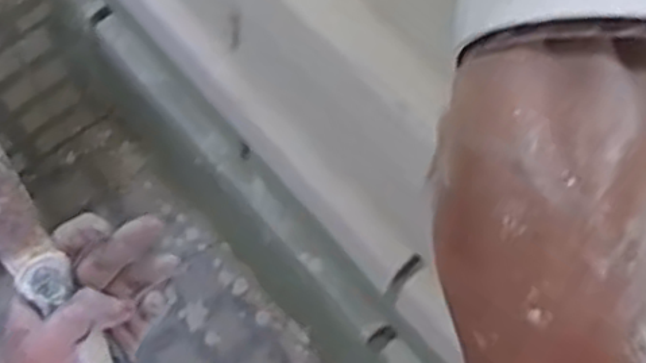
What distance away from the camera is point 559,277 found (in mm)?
236

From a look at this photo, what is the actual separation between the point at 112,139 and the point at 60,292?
133.8 cm

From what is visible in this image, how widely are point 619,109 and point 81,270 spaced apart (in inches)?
13.65

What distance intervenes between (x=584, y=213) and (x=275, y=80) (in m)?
0.701

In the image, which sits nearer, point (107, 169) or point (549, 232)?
point (549, 232)

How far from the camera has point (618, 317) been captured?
245 mm

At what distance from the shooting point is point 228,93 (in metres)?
0.959

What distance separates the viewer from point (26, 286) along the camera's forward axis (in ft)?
1.531

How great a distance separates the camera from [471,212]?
23.7cm

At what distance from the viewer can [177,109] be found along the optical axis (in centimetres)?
119.3

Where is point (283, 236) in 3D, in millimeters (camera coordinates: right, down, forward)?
(-53, 73, 1162)

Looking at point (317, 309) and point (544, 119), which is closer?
point (544, 119)

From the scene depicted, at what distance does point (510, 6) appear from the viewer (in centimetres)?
19.9

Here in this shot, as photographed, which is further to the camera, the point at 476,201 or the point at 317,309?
the point at 317,309

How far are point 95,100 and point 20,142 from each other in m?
0.168

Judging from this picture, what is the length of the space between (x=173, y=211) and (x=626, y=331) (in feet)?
4.907

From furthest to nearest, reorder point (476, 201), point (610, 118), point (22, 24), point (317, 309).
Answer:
1. point (317, 309)
2. point (22, 24)
3. point (476, 201)
4. point (610, 118)

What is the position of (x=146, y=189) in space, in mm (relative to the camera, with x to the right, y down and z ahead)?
(-346, 16, 1683)

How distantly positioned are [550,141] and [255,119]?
74.8 cm

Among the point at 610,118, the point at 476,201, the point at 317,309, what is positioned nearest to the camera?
the point at 610,118

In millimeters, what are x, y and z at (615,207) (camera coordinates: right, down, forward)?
(73, 6, 225)

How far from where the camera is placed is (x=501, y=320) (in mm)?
249

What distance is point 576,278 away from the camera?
235 millimetres
